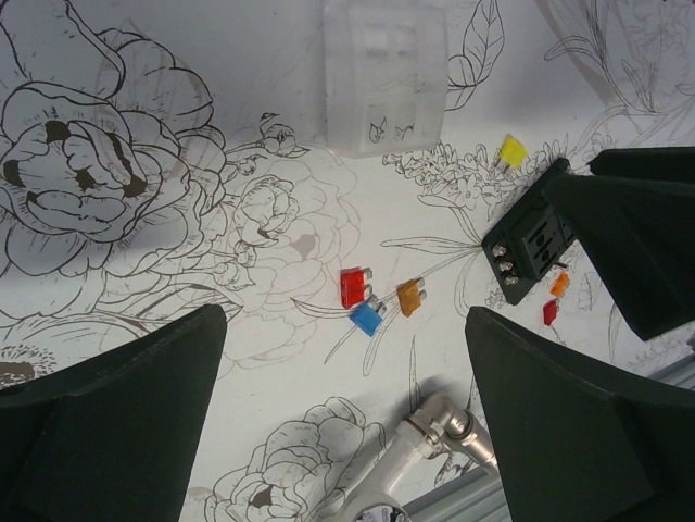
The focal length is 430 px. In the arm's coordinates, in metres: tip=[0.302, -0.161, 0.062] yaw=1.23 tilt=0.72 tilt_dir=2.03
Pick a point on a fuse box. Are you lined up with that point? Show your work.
Fuse box: at (530, 241)
Where the gripper would land if lowered vertically: (267, 260)
Error right in the picture ≈ 0.164 m
Error up in the picture ≈ -0.015 m (measured in the arm's xy plane; from this camera angle, the point appears above the landing spot)
Picture right, in the arm's axes = (cos(yaw), sin(yaw)) = (cos(1.23), sin(1.23)) = (0.334, 0.942)
Picture up, in the arm's axes = (-sin(yaw), cos(yaw)) = (-0.942, 0.334)
Move = error right × picture right + error up × picture up = 0.164 × (0.334, 0.942) + (-0.015) × (-0.942, 0.334) = (0.069, 0.149) m
Target = tip + move = (0.302, -0.161) + (0.069, 0.149) = (0.371, -0.012) m
Distance to move = √(0.069² + 0.149²) = 0.164 m
Lined up (within 0.02 m)? 0.164 ≥ 0.02, so no
